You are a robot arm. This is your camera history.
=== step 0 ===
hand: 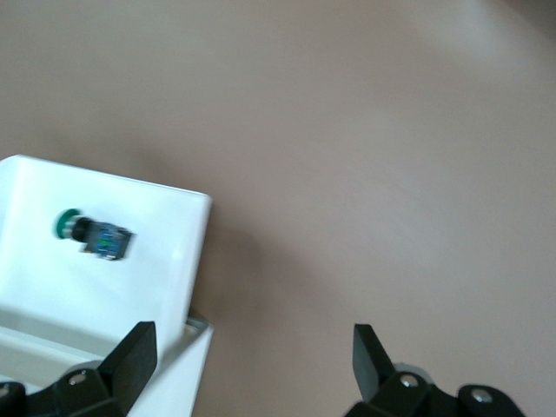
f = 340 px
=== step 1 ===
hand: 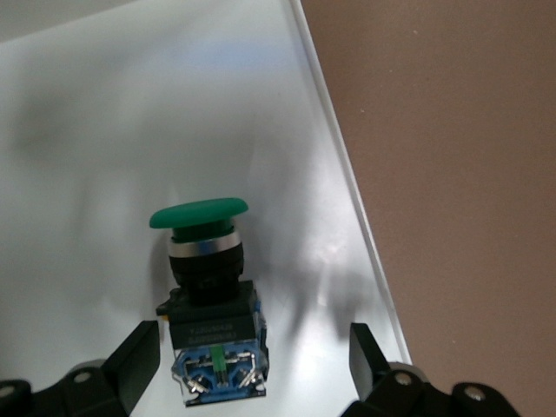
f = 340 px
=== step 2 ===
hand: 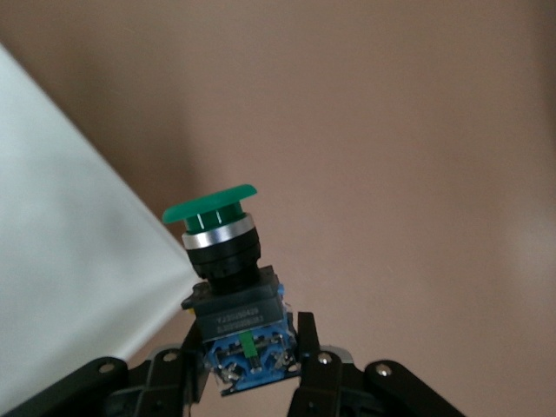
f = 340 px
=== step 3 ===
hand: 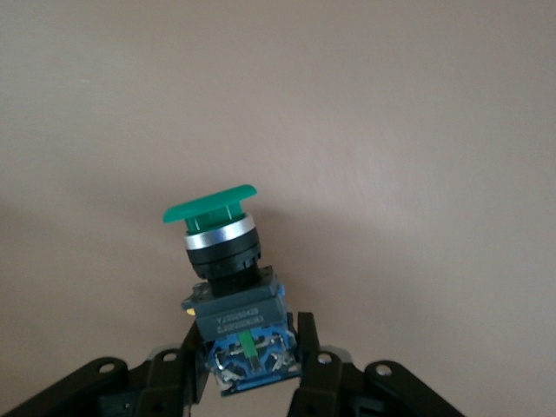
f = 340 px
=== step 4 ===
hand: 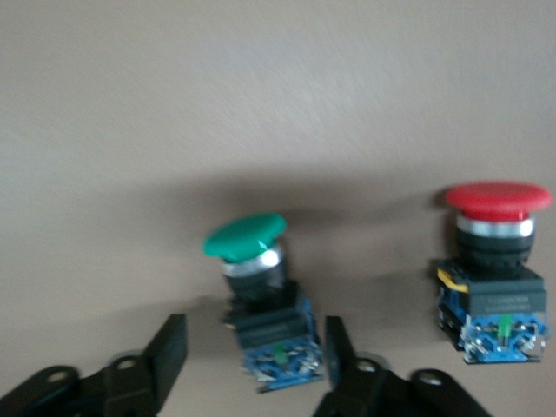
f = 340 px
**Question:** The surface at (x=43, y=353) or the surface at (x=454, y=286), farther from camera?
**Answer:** The surface at (x=43, y=353).

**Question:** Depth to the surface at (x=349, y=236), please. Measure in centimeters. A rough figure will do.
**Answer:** 17 cm.

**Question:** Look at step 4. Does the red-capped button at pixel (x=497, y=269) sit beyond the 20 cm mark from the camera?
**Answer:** No.

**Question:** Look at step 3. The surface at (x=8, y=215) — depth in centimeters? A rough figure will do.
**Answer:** 27 cm.

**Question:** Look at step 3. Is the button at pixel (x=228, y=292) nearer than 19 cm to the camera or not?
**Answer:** Yes.

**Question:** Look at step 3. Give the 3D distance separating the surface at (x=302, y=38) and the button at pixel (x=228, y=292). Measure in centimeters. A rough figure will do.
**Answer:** 20 cm.

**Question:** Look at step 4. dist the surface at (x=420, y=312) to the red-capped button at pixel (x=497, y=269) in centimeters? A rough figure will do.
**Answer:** 4 cm.

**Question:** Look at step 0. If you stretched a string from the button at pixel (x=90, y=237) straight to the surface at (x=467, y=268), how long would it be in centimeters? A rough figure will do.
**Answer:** 45 cm.

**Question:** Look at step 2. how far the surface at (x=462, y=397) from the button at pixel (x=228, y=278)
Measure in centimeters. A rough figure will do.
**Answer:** 38 cm.

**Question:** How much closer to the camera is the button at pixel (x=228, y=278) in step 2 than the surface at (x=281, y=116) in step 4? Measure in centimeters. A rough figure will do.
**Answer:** 3 cm.

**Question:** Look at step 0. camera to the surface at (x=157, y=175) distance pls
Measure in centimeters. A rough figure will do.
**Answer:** 47 cm.

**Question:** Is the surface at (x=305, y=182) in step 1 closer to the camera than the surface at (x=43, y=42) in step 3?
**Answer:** Yes.

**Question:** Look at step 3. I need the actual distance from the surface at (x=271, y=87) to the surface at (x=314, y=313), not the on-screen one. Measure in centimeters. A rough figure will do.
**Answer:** 17 cm.

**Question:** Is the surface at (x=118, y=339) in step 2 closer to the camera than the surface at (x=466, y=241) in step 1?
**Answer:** No.

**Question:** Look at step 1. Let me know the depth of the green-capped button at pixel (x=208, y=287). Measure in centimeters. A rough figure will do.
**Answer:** 13 cm.

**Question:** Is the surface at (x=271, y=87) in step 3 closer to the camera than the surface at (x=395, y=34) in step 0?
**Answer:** Yes.

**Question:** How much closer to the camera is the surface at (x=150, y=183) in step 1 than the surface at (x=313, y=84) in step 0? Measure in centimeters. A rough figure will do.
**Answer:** 29 cm.

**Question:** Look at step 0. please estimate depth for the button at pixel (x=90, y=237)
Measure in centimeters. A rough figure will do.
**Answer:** 37 cm.

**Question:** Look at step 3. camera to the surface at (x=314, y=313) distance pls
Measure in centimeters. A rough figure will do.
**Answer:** 26 cm.

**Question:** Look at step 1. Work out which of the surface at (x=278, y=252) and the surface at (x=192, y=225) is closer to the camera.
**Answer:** The surface at (x=192, y=225).

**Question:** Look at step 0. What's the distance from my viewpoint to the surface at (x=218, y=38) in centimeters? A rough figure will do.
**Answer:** 46 cm.

